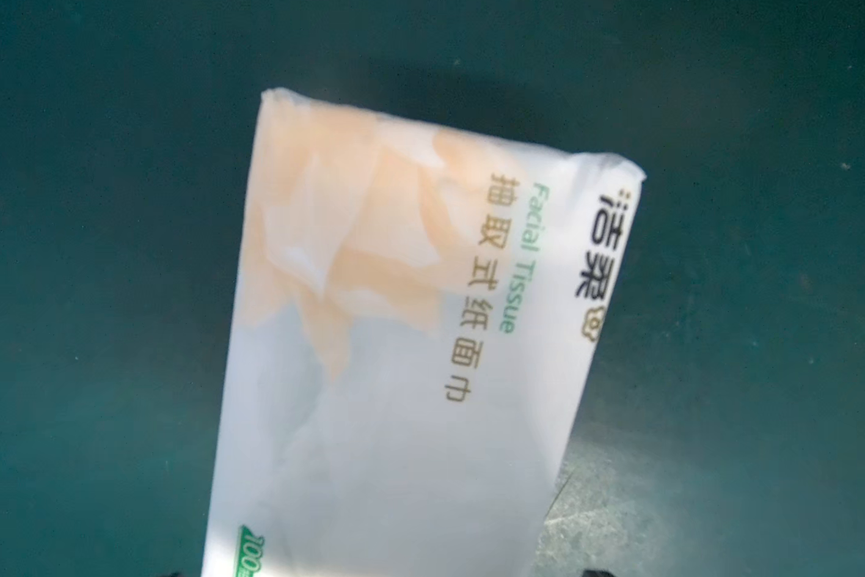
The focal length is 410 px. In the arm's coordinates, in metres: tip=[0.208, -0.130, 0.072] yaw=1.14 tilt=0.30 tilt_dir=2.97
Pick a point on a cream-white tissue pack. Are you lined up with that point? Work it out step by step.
Cream-white tissue pack: at (434, 246)
Where the gripper would land: (386, 540)
Gap right in the picture ~ 0.010 m
Gap up in the picture ~ 0.069 m
Picture right, in the arm's axes = (cos(yaw), sin(yaw)) = (cos(1.14), sin(1.14)) = (0.418, 0.909)
Picture up, in the arm's axes = (-sin(yaw), cos(yaw)) = (-0.909, 0.418)
Move = gap right * picture right + gap up * picture up = 0.010 * (0.418, 0.909) + 0.069 * (-0.909, 0.418) = (-0.059, 0.038) m
Target = tip + move = (0.208, -0.130) + (-0.059, 0.038) = (0.149, -0.092) m
Distance to move = sqrt((-0.059)**2 + 0.038**2) = 0.070 m
Lined up (within 0.02 m)? 0.070 >= 0.02, so no
